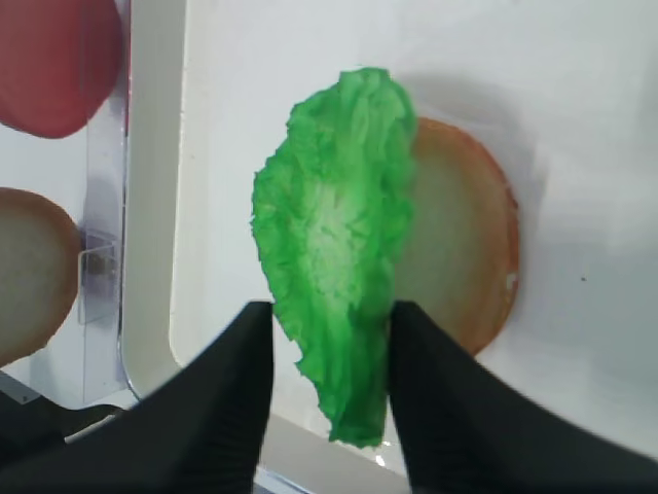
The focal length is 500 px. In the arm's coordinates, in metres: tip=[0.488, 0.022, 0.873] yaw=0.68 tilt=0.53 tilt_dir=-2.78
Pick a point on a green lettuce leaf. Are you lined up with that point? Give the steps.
Green lettuce leaf: at (332, 200)
Where the gripper would land: (330, 334)
Error right in the picture ≈ 0.001 m
Error up in the picture ≈ 0.034 m
Picture right, in the arm's axes = (cos(yaw), sin(yaw)) = (cos(0.68), sin(0.68)) = (0.778, 0.629)
Picture up, in the arm's axes = (-sin(yaw), cos(yaw)) = (-0.629, 0.778)
Move = error right × picture right + error up × picture up = 0.001 × (0.778, 0.629) + 0.034 × (-0.629, 0.778) = (-0.021, 0.027) m
New position = tip + move = (0.488, 0.022) + (-0.021, 0.027) = (0.467, 0.049) m
Length of the move = √((-0.021)² + 0.027²) = 0.034 m
Lined up (within 0.02 m)? 0.034 ≥ 0.02, so no
